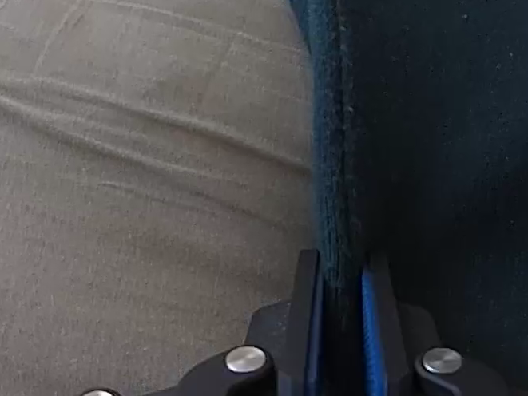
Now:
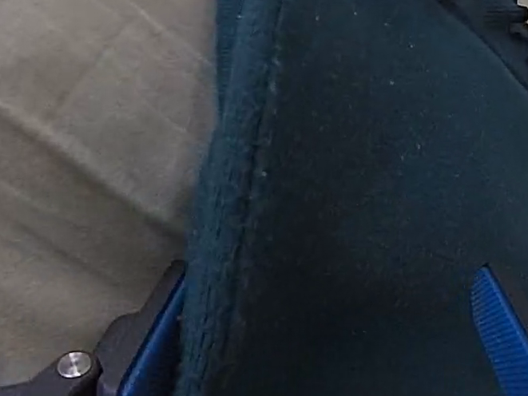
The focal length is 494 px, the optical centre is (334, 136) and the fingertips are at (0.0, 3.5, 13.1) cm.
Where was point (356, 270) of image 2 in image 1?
[485, 165]
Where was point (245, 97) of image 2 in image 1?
[324, 60]
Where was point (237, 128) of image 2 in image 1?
[322, 82]
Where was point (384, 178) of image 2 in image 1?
[485, 88]
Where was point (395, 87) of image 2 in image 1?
[470, 19]
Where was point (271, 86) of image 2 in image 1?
[342, 47]
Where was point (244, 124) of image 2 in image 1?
[327, 78]
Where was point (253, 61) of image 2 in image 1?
[323, 35]
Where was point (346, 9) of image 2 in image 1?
out of view
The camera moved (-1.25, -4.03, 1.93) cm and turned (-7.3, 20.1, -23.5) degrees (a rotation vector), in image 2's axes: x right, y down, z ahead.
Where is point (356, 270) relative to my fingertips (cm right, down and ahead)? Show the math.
Match in image 1: (485, 165)
Lens distortion: small
With the camera's turn undone = (485, 165) rotated by (7.3, -20.1, 23.5) degrees = (301, 124)
Shift in y = 124 - 270 = -146 px
Pixels from centre = 124 - 136 = -12 px
Depth = (focal length * move down - pixels from centre * move ahead) / shift = (494 * (-4.03) - (-12) * 1.93) / (-146) = (-1990.82 - (-23.16)) / (-146) = -1967.66 / (-146) = 13.5 cm
Right of the camera = (x - centre x) * depth / focal length = (356 - 334) * 13.5 / 494 = 0.6 cm
Down from the camera = (y - centre y) * depth / focal length = (270 - 136) * 13.5 / 494 = 3.7 cm
From the fingertips = (right, down, depth) - fingertips = (0.6, 3.7, 13.5) - (0.0, 3.5, 13.1) = (0.6, 0.2, 0.4) cm
Would closing now pinch that exact spot? yes
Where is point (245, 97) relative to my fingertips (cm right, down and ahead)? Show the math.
Match in image 1: (324, 60)
Lens distortion: small
With the camera's turn undone = (324, 60) rotated by (7.3, -20.1, 23.5) degrees = (193, -46)
Shift in y = -46 - 97 = -143 px
Pixels from centre = -46 - 136 = -182 px
Depth = (focal length * move down - pixels from centre * move ahead) / shift = (494 * (-4.03) - (-182) * 1.93) / (-143) = (-1990.82 - (-351.26)) / (-143) = -1639.56 / (-143) = 11.5 cm
Right of the camera = (x - centre x) * depth / focal length = (245 - 334) * 11.5 / 494 = -2.1 cm
Down from the camera = (y - centre y) * depth / focal length = (97 - 136) * 11.5 / 494 = -0.9 cm
From the fingertips = (right, down, depth) - fingertips = (-2.1, -0.9, 11.5) - (0.0, 3.5, 13.1) = (-2.1, -4.4, -1.6) cm
Would closing now pinch that exact spot? no
